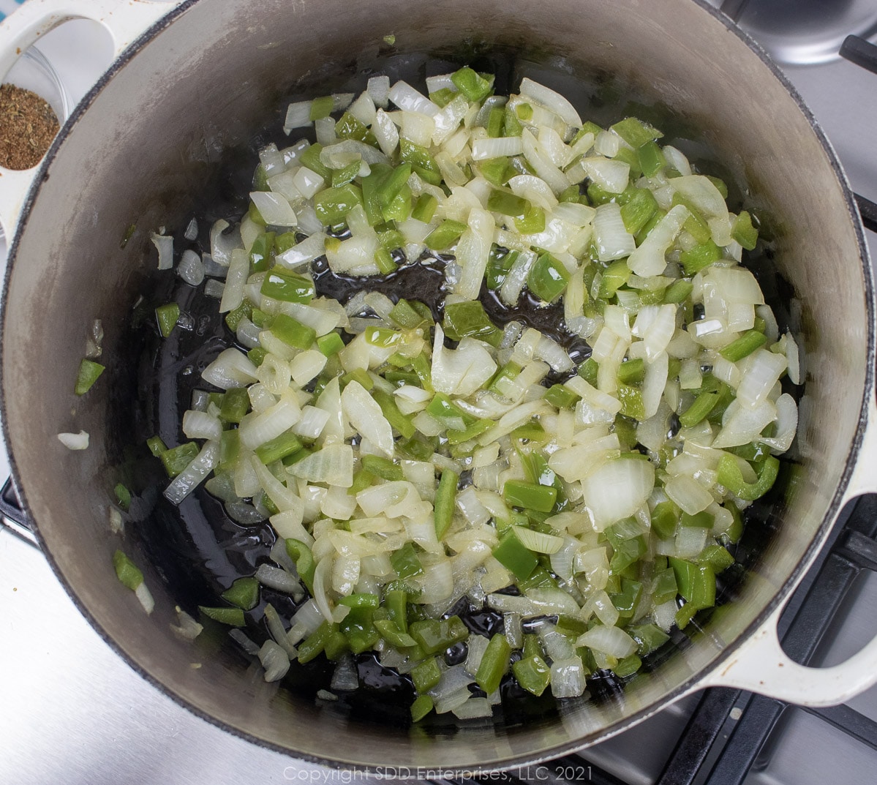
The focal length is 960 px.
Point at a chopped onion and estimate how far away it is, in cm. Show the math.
Position in the image: (193, 472)
Edge pixels: (168, 501), (219, 442)
Size in pixels = √((219 - 168)² + (501 - 442)²) = 78 px
True size ≈ 2.6 cm
Depth = focal length · true size / size in pixels = 960 · 2.6 / 78 = 32.0 cm
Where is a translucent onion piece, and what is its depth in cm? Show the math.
Position in the image: (367, 417)
Edge pixels: (347, 386), (392, 455)
Size in pixels = √((392 - 347)² + (455 - 386)²) = 82 px
True size ≈ 2.7 cm
Depth = focal length · true size / size in pixels = 960 · 2.7 / 82 = 31.6 cm
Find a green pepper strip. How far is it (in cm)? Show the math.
Position in the image: (445, 502)
Edge pixels: (439, 541), (450, 470)
Size in pixels = √((450 - 439)² + (541 - 470)²) = 72 px
True size ≈ 2.3 cm
Depth = focal length · true size / size in pixels = 960 · 2.3 / 72 = 30.7 cm
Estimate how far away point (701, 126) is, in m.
0.309
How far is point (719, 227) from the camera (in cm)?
30.9
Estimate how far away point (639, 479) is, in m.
0.299
